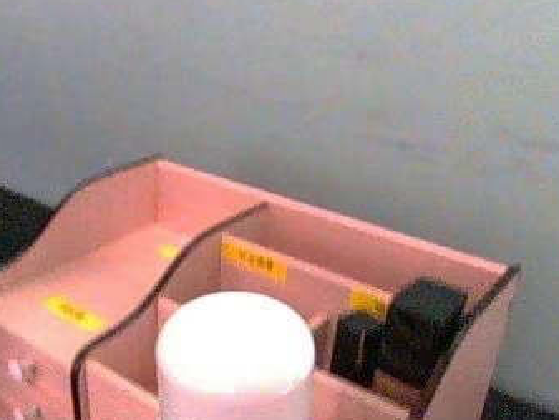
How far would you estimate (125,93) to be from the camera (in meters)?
0.633

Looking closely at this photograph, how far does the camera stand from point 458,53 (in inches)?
17.89

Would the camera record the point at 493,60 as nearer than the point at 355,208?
Yes

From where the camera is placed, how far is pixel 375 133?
19.84 inches

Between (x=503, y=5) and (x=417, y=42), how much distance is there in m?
0.059

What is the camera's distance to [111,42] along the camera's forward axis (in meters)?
0.622

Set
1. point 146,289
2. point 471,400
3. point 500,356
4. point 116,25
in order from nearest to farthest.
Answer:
point 471,400 → point 146,289 → point 500,356 → point 116,25

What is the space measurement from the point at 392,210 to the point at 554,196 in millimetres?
114

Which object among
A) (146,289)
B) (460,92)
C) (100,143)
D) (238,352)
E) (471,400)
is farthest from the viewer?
(100,143)

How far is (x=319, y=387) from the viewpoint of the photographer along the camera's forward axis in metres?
0.320

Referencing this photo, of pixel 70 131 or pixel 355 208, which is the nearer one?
pixel 355 208

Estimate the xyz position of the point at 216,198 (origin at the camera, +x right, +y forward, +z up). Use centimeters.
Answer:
(-4.7, 47.9, 0.8)

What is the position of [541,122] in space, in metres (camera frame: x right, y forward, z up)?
(0.164, 0.439, 0.055)

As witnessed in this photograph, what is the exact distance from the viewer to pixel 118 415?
1.089 feet

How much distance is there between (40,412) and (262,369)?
1.037ft

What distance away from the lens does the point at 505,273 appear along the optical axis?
365mm

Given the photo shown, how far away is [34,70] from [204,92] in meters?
0.240

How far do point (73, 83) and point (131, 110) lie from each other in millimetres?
84

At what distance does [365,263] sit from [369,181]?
11.3 cm

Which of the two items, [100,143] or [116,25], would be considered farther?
[100,143]

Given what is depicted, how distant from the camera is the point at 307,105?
52.7cm

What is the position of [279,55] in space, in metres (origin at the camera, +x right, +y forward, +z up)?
(-0.001, 0.528, 0.121)

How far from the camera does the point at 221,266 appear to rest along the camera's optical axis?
0.422m
